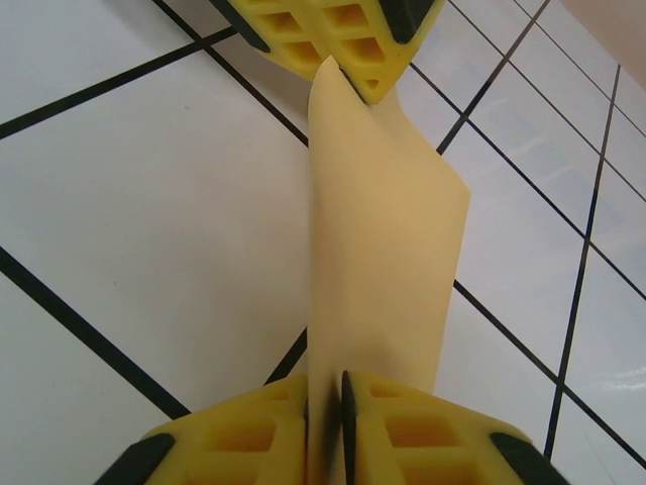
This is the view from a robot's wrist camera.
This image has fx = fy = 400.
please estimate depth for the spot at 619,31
0.407 meters
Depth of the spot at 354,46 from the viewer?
0.105 meters
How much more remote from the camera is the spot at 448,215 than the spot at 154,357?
0.072 meters
